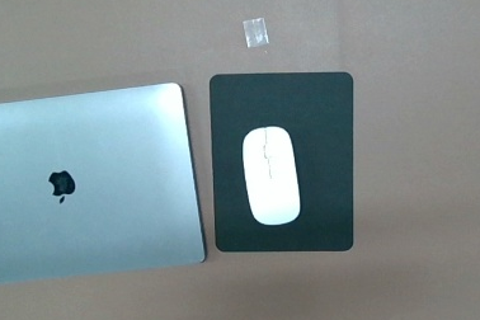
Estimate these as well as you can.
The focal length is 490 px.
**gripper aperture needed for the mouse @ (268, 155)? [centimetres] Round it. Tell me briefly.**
For the mouse @ (268, 155), the width is 6 cm.

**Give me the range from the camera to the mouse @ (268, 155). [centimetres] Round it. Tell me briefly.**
Along the camera's viewing axis, the mouse @ (268, 155) is 55 cm out.

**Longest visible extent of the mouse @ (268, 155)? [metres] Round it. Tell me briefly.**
Physically, the mouse @ (268, 155) is about 0.11 m in length.

